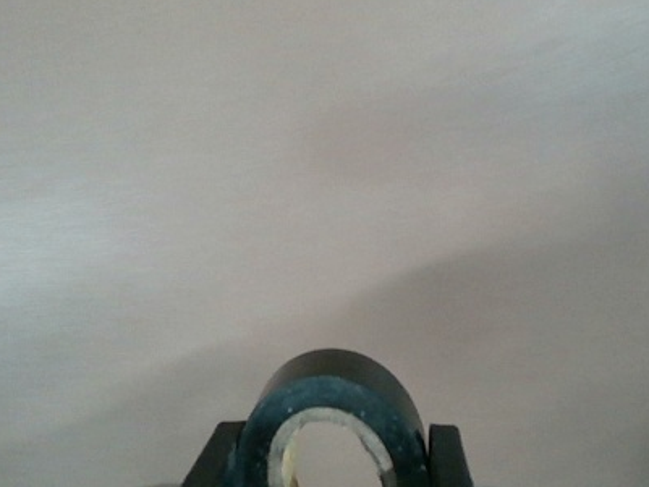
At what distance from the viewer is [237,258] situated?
24.5 centimetres

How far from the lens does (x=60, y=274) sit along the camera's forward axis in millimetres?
244

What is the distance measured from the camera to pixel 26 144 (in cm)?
23.9

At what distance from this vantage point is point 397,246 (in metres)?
0.24

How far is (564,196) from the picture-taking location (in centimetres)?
24.5

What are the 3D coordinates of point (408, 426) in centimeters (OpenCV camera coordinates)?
(1.9, 4.1, 14.0)

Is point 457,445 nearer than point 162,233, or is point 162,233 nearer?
point 457,445

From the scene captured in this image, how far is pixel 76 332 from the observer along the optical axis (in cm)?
24.6

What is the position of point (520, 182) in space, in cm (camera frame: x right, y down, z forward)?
(7.8, -2.4, 24.4)

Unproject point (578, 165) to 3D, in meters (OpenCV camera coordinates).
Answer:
(0.102, -0.031, 0.243)

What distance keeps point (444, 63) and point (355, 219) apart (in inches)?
2.71

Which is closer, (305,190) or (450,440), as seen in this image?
(450,440)

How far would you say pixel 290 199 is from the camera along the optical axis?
0.796ft

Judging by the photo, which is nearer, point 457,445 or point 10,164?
point 457,445

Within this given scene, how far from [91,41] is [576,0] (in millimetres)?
184

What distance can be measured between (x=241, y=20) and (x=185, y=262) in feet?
0.31

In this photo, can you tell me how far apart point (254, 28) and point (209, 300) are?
104 mm

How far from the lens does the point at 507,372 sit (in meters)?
0.25

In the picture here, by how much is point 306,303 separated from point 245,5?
0.375 feet

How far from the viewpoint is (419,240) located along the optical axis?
0.805 feet

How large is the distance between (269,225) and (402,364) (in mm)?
76
